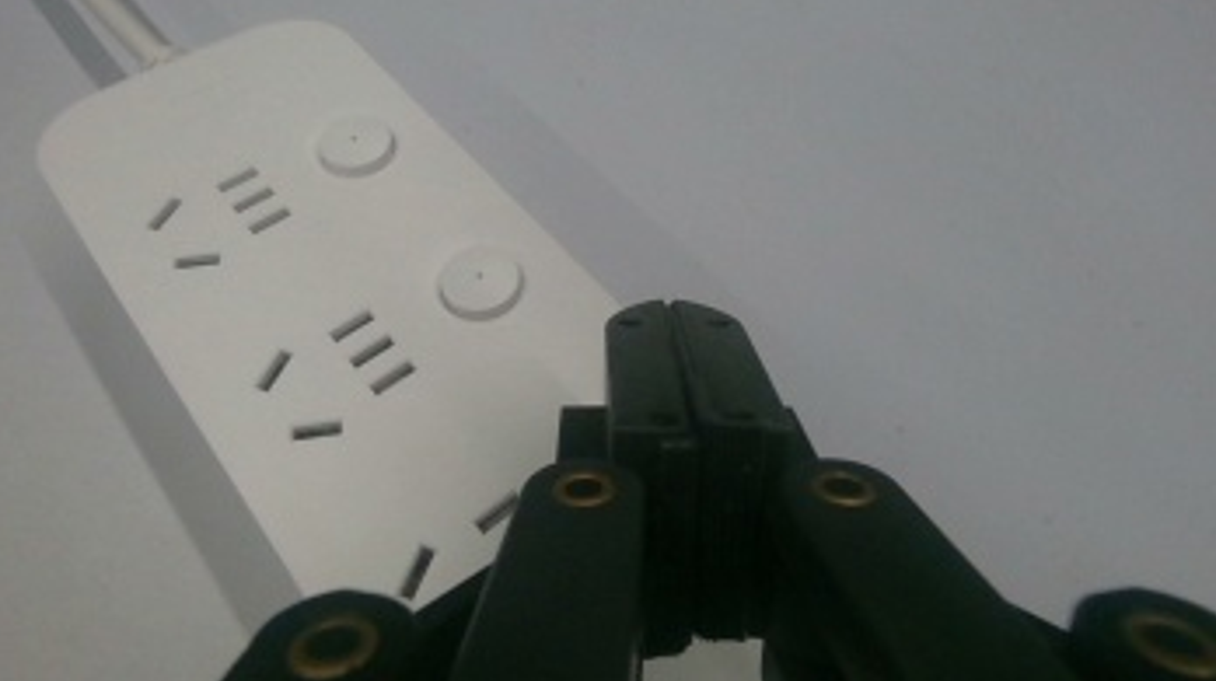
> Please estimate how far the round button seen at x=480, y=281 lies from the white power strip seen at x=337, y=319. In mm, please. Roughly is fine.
25
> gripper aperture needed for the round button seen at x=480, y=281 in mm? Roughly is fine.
15
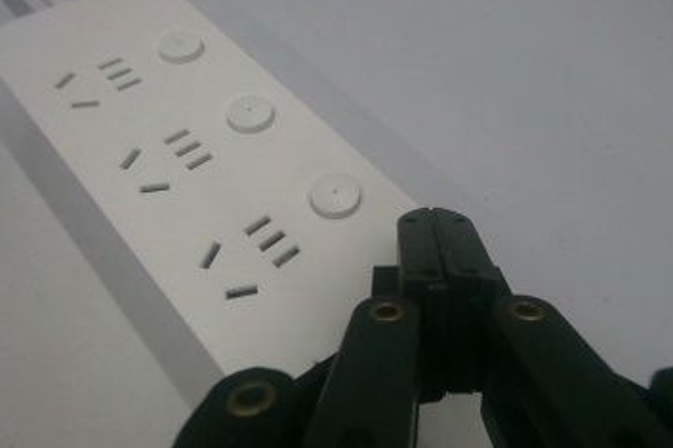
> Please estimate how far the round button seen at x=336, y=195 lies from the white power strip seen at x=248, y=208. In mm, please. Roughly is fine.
25
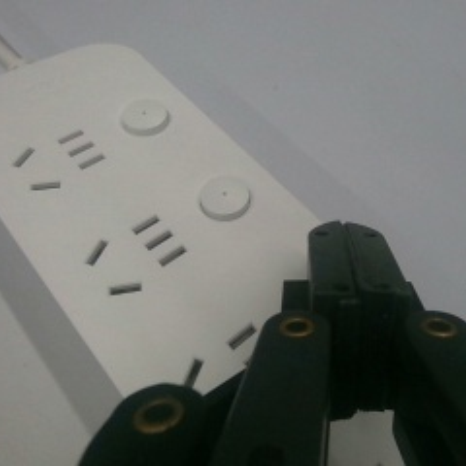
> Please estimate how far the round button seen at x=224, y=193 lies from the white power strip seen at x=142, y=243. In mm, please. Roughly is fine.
27
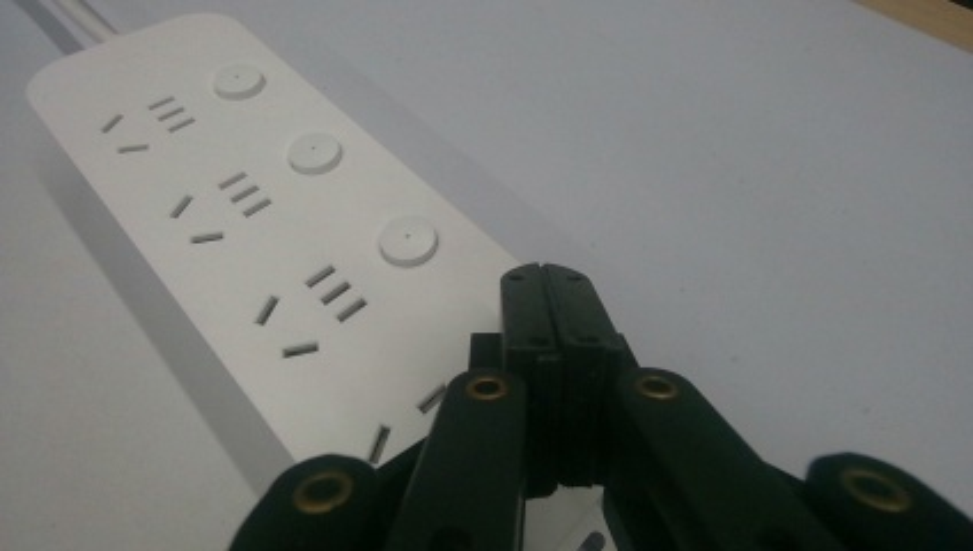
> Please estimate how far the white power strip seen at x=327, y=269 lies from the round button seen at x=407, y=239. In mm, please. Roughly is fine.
21
